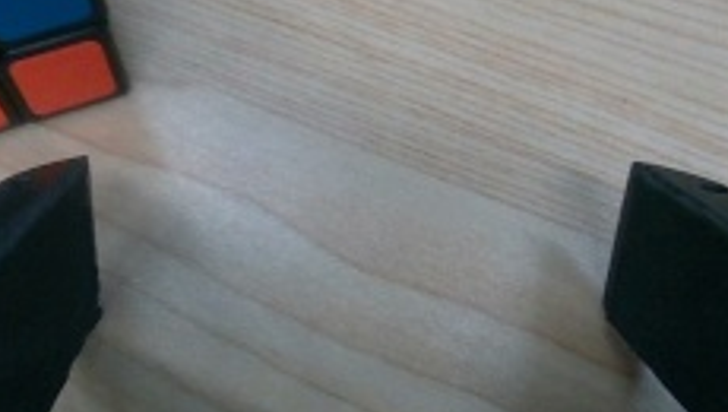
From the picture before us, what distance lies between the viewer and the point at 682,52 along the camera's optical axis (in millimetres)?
131

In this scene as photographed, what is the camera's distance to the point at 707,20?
0.134 meters

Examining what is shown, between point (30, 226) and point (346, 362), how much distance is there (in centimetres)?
5.0

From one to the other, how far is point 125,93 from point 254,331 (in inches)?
1.89

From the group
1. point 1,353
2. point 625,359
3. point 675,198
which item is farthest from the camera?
point 625,359

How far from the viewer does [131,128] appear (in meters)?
0.112

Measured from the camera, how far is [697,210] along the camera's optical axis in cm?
8.1

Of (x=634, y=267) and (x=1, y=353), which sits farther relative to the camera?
(x=634, y=267)

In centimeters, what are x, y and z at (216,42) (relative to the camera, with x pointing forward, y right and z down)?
(12.2, -2.7, -3.0)

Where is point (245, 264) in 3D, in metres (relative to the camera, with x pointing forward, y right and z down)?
(0.104, -0.018, 0.009)

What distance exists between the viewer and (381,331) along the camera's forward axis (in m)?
0.102

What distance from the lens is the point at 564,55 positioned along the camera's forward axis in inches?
5.03

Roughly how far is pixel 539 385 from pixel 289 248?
0.041 meters

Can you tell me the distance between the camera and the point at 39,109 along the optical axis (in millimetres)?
108

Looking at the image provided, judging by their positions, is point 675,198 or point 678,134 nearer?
point 675,198

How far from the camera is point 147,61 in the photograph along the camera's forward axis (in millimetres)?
119

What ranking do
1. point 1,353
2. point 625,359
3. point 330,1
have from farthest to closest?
1. point 330,1
2. point 625,359
3. point 1,353

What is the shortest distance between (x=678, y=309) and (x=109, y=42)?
0.086m

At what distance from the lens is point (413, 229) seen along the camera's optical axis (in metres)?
0.110

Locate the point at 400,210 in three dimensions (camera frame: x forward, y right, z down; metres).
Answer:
(0.111, 0.005, 0.001)

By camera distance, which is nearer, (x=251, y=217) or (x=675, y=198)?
(x=675, y=198)

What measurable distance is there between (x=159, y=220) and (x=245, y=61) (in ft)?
0.110
